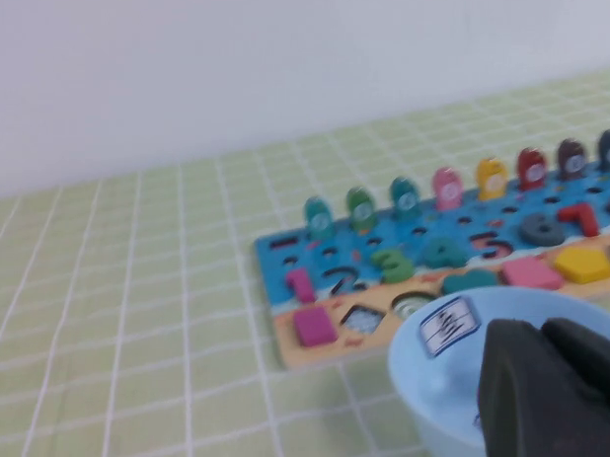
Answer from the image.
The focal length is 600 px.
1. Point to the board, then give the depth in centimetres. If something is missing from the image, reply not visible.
274,254, 49.9 cm
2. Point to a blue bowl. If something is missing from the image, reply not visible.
424,379
